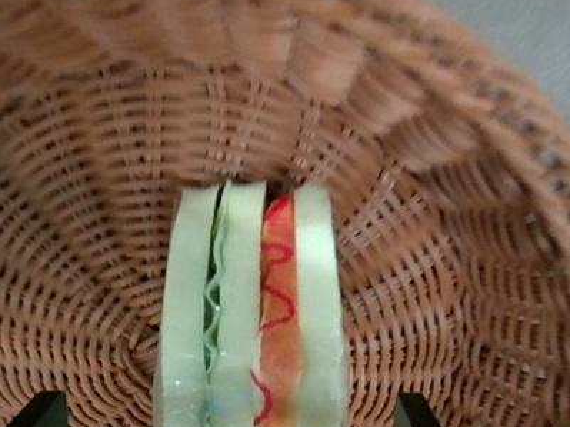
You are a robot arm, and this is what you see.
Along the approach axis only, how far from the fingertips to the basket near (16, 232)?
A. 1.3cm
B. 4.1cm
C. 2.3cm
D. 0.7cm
B.
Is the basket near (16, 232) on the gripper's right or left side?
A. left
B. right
A.
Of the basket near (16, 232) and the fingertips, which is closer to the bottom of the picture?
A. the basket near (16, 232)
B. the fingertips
B.
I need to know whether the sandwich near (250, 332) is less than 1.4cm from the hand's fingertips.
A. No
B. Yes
A.
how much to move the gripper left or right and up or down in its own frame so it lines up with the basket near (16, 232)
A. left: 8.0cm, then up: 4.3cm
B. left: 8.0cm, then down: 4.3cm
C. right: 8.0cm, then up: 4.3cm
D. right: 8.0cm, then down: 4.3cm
A.
